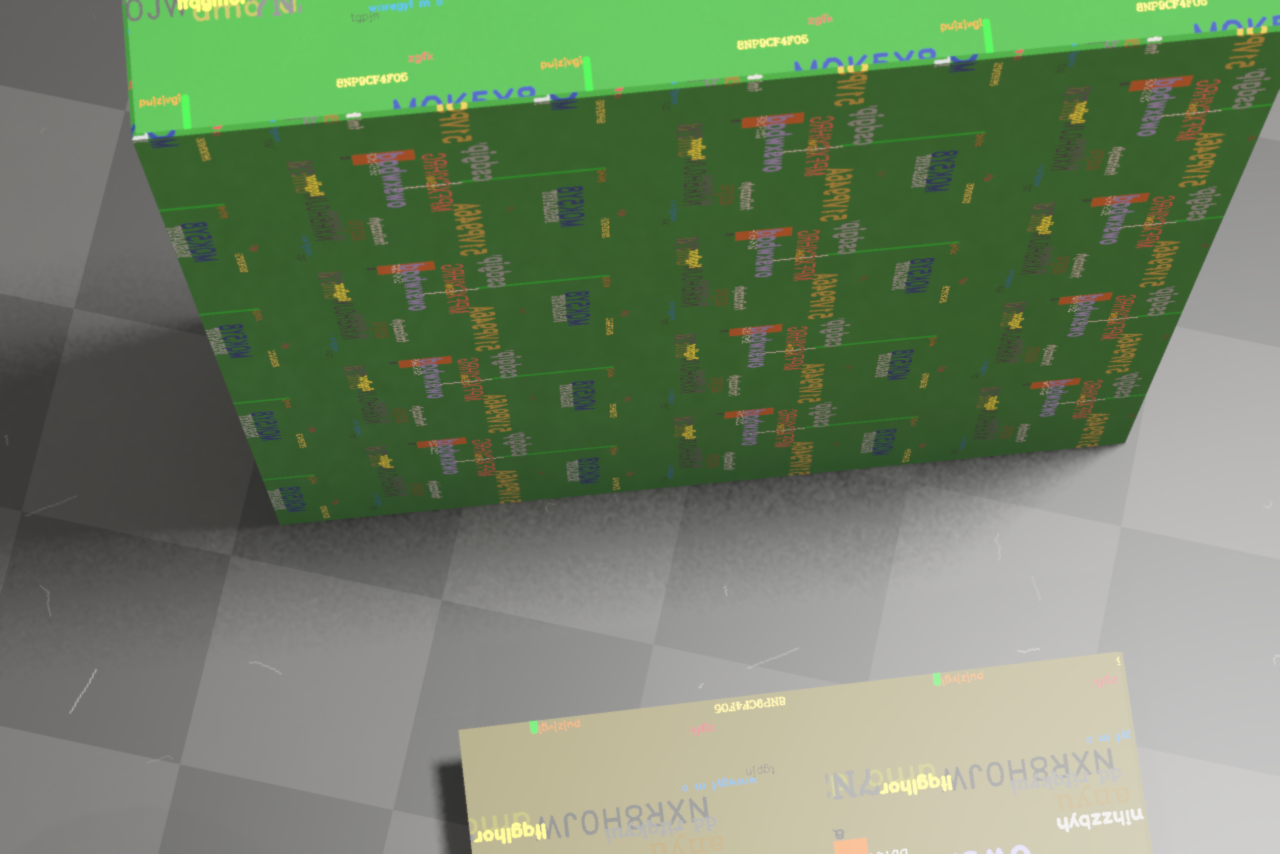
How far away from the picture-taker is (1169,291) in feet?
2.781

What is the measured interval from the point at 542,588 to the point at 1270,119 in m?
0.202

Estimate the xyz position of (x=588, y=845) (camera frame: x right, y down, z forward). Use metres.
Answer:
(-0.011, 0.091, 0.921)

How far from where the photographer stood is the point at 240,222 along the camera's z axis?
2.440 ft

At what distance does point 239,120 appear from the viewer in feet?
2.279

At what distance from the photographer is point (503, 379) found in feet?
2.831

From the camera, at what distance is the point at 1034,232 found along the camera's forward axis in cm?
79.8

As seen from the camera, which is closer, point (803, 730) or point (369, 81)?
point (369, 81)

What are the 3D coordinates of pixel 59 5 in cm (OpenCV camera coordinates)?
(-13.6, -9.9, 99.8)

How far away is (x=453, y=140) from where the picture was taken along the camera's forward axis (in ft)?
2.334

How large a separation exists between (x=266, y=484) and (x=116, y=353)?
2.72 inches

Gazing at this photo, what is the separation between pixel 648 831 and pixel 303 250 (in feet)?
0.682

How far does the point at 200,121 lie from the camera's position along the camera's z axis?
695 millimetres

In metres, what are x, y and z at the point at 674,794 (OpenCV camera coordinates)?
(0.007, 0.080, 0.924)

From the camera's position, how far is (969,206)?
77.8 cm

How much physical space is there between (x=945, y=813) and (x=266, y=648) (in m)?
0.159

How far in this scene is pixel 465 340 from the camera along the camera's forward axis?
832 millimetres

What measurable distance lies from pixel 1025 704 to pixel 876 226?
0.179 m

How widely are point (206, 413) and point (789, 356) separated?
0.168 meters

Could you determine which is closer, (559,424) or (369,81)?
(369,81)
